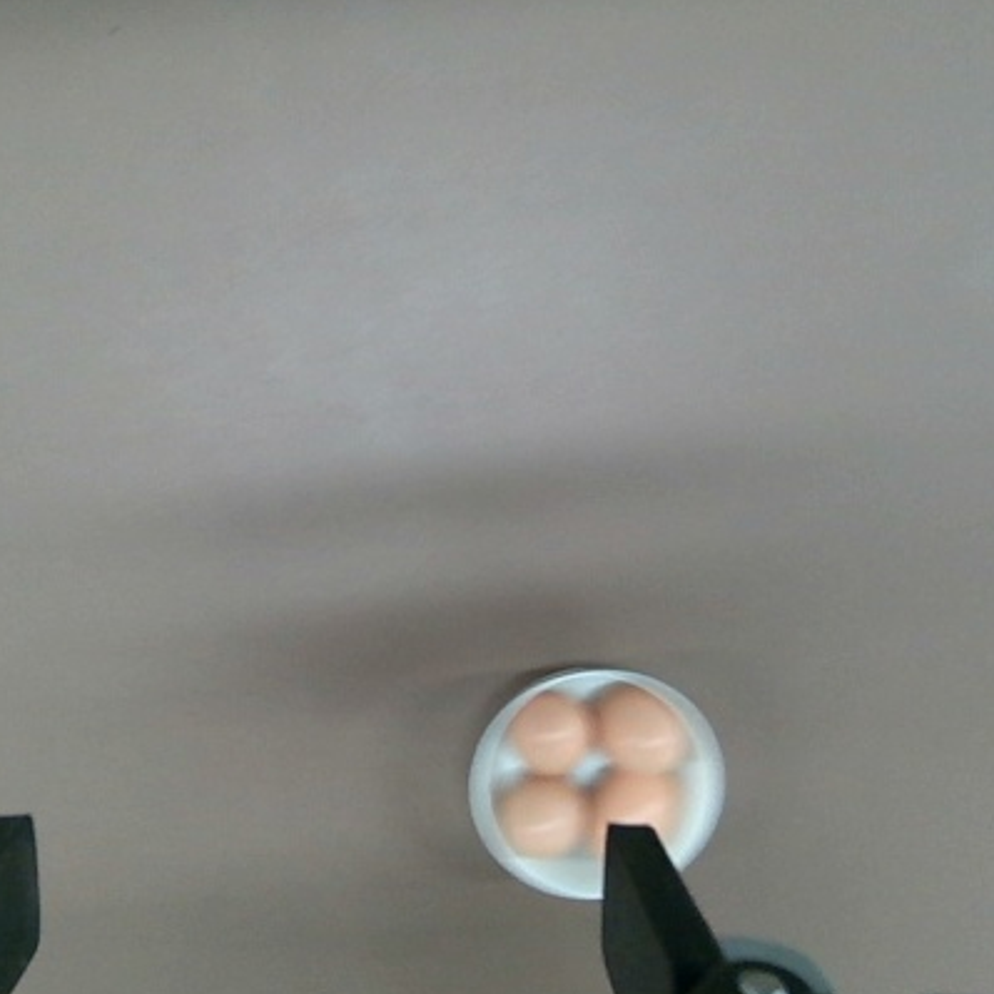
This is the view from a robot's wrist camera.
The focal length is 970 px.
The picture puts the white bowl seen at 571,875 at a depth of 49.1 centimeters.
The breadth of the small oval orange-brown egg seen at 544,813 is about 4.5 centimeters.
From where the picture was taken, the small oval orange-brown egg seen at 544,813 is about 48.2 centimeters away.
